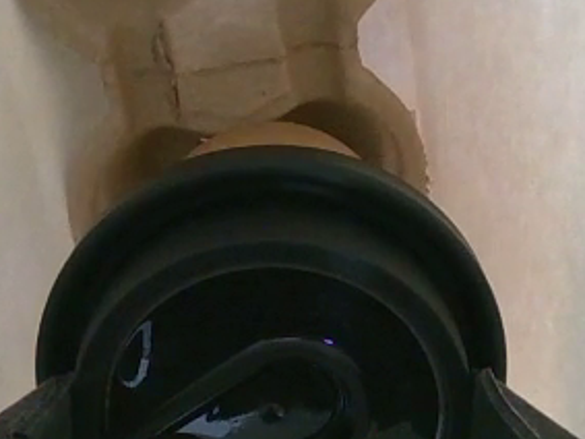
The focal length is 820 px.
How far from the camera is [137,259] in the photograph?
0.448ft

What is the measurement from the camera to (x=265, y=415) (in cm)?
14.2

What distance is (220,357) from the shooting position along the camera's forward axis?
137 mm

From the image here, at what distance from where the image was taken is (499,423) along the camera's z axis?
4.45 inches

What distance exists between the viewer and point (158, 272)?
12.9 centimetres

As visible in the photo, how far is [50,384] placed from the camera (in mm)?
127

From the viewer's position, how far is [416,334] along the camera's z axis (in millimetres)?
134

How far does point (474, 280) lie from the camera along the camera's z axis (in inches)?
5.73

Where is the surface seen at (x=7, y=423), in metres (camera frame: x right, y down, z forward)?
(-0.039, 0.028, 0.107)

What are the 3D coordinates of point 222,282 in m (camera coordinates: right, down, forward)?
(-0.012, 0.011, 0.135)

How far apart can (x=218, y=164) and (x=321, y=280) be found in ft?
0.087

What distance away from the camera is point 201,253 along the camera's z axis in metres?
0.129

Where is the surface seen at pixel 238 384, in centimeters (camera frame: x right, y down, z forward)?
(-0.9, 2.8, 13.9)
